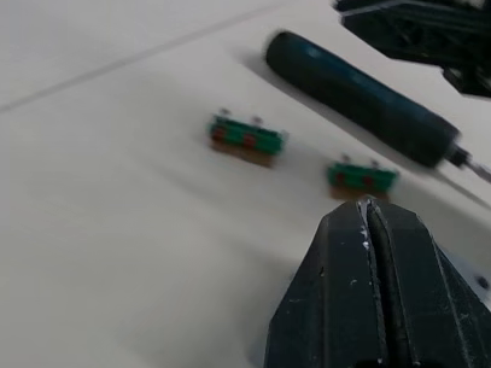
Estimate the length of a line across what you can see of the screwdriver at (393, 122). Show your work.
Actual span ≈ 3.9 cm
Opposite edges: (382, 143), (408, 99)
Span in the image = √((408 - 382)² + (143 - 99)²) = 51 px
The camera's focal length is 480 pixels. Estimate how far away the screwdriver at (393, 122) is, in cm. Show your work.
Depth = focal length × actual span / span in the image = 480 × 3.9 / 51 = 36.7 cm
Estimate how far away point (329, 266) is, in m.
0.07
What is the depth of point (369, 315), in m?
0.06
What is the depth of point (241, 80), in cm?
36.6
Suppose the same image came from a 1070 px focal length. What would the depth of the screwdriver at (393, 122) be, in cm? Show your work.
Depth = focal length × actual span / span in the image = 1070 × 3.9 / 51 = 81.8 cm
